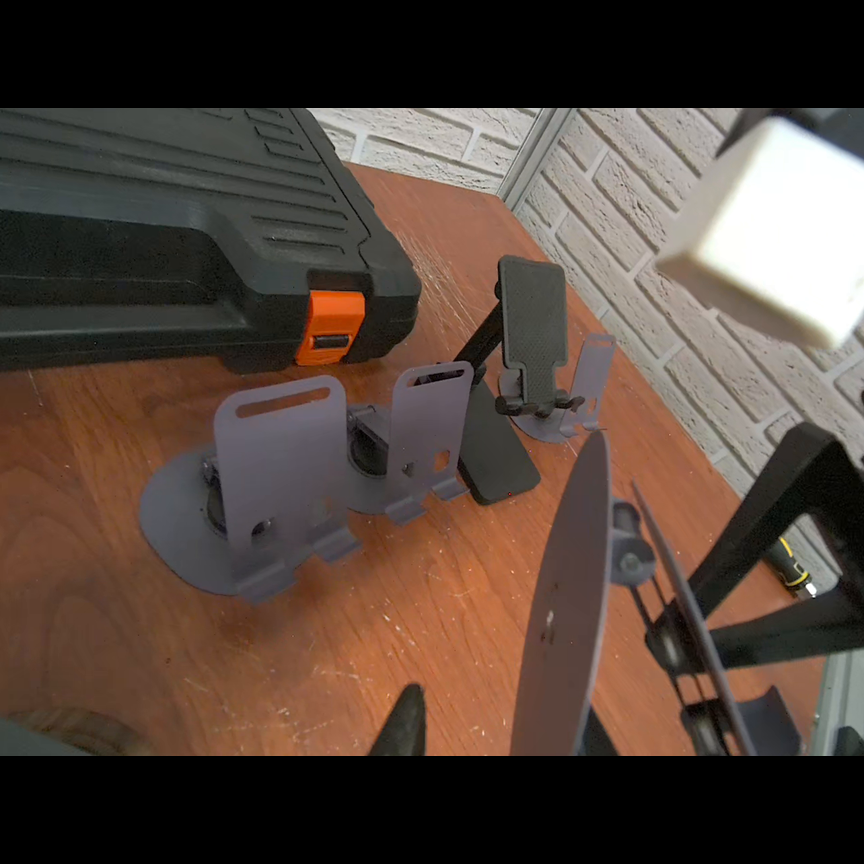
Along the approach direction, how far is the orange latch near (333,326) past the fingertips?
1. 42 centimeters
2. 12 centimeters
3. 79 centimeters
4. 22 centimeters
4.

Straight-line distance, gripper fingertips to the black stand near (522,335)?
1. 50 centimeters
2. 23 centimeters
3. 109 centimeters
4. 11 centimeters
2.

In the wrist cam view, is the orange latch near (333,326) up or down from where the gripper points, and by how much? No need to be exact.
2 centimeters up

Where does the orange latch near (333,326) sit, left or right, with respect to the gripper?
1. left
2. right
1.

